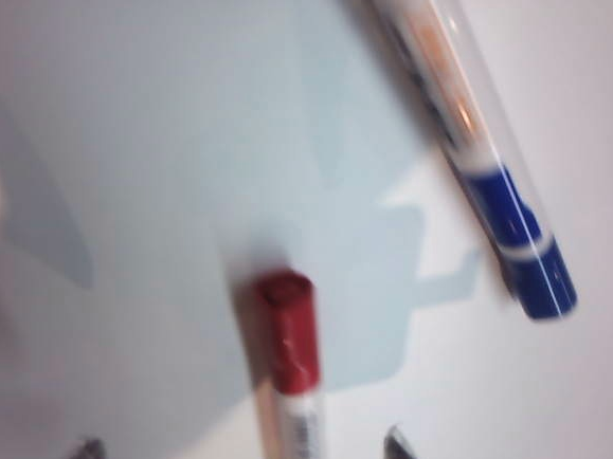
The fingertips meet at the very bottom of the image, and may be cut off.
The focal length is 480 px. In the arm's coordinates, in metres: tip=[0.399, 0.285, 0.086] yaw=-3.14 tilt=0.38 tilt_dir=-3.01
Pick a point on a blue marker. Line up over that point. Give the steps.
Blue marker: at (507, 212)
Going straight down, the gripper lands at: (204, 319)
Offset right in the picture ≈ 0.081 m
Offset up in the picture ≈ 0.027 m
Picture right, in the arm's axes = (cos(yaw), sin(yaw)) = (cos(-3.14), sin(-3.14)) = (-1.000, -0.002)
Picture up, in the arm's axes = (-sin(yaw), cos(yaw)) = (0.002, -1.000)
Move = offset right × picture right + offset up × picture up = 0.081 × (-1.000, -0.002) + 0.027 × (0.002, -1.000) = (-0.081, -0.027) m
New position = tip + move = (0.399, 0.285) + (-0.081, -0.027) = (0.318, 0.258) m
Length of the move = √((-0.081)² + (-0.027)²) = 0.085 m
Lined up already (within 0.02 m)? 0.085 ≥ 0.02, so no
